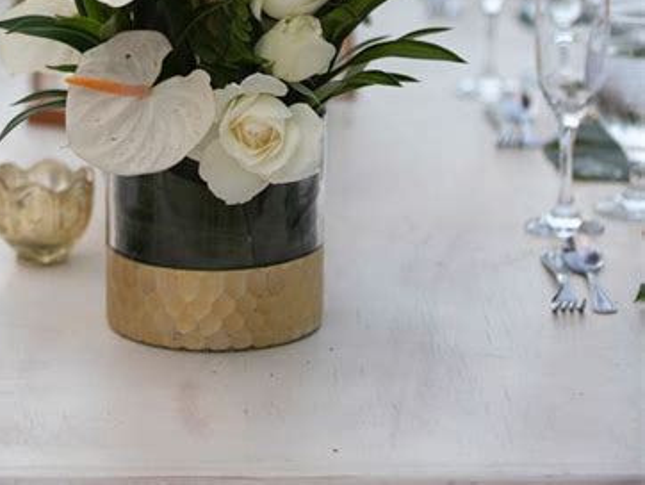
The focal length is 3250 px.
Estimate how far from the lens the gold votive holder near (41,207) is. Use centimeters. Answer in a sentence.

The gold votive holder near (41,207) is at a depth of 234 centimetres.

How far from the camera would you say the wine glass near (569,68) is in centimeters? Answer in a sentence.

From the viewpoint of this photo, the wine glass near (569,68) is 240 centimetres away.

